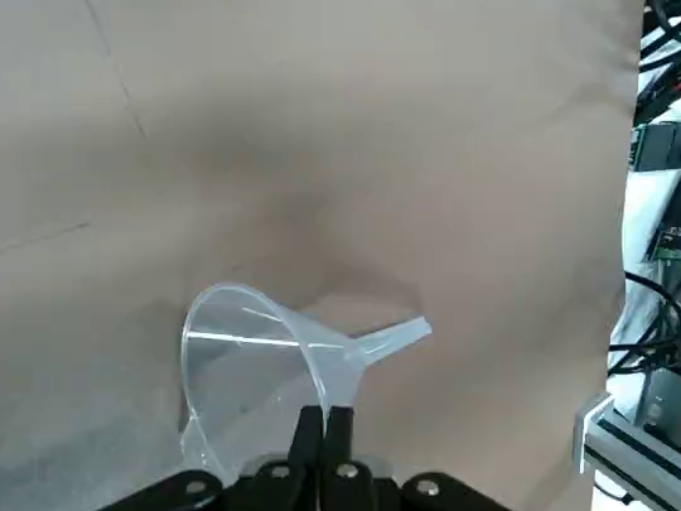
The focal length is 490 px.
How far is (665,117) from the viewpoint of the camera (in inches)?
13.32

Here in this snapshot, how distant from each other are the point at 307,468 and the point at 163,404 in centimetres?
12.0

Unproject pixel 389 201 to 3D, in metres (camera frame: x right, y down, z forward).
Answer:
(0.024, -0.026, 0.239)

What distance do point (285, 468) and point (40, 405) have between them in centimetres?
12.7

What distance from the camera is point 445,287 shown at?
0.28m

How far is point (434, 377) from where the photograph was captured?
0.30 metres

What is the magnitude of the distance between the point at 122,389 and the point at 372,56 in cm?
17.4

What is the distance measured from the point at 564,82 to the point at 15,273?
27.9 centimetres

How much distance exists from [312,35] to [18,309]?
0.486 ft

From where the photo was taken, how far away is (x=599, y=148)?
12.19 inches

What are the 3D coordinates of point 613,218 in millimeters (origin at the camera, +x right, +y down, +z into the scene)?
(195, -26, 344)

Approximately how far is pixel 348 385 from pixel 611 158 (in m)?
0.25

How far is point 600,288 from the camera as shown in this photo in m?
0.36

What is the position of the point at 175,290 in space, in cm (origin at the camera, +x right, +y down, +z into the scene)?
(-6.7, 1.4, 20.0)

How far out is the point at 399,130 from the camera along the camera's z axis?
0.23 metres

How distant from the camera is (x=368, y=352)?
0.25m

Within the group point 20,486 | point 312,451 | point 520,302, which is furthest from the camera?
point 520,302

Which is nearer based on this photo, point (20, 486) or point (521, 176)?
point (20, 486)

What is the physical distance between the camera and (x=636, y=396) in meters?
0.49

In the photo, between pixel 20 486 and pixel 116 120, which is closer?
pixel 116 120

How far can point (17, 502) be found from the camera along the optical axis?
195 millimetres

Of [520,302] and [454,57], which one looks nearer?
[454,57]

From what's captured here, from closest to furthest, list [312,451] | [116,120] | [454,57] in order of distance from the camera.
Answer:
[312,451], [116,120], [454,57]
